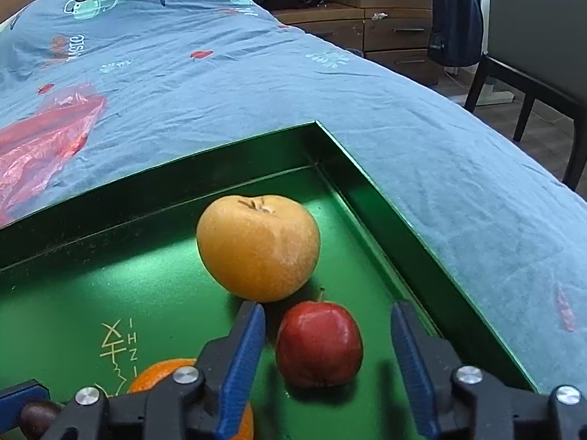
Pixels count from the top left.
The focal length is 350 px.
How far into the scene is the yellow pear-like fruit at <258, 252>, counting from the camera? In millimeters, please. 129 millimeters
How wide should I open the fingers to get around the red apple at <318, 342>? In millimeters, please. 32 millimeters
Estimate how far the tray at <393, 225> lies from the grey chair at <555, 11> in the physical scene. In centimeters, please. 80.0 centimeters
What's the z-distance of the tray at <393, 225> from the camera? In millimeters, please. 157 millimeters
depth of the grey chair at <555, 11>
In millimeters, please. 557 millimeters
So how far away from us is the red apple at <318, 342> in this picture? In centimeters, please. 11.2 centimeters
